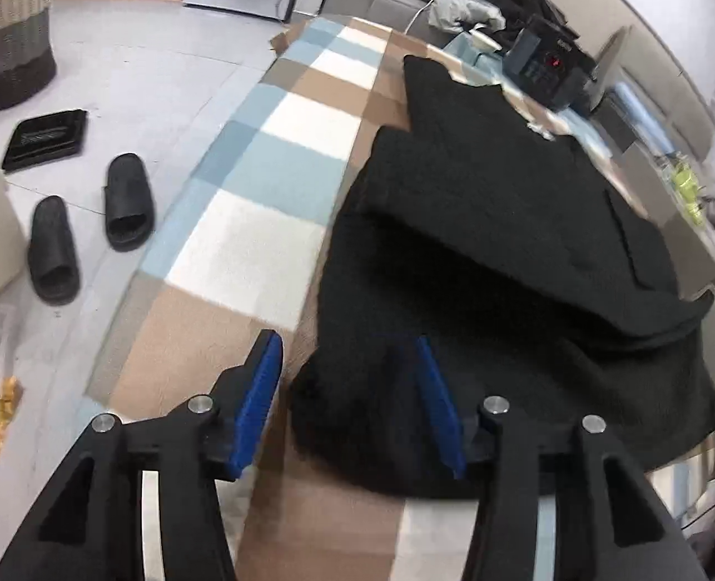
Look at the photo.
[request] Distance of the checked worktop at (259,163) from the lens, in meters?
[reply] 0.206 meters
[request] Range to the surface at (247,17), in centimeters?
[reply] 133.3 centimeters
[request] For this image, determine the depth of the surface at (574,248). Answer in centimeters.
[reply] 25.8 centimeters
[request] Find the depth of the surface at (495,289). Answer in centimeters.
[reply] 17.3 centimeters
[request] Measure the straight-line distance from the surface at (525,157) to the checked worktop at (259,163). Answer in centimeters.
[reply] 26.7 centimeters
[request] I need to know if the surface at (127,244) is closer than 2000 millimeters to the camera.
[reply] yes
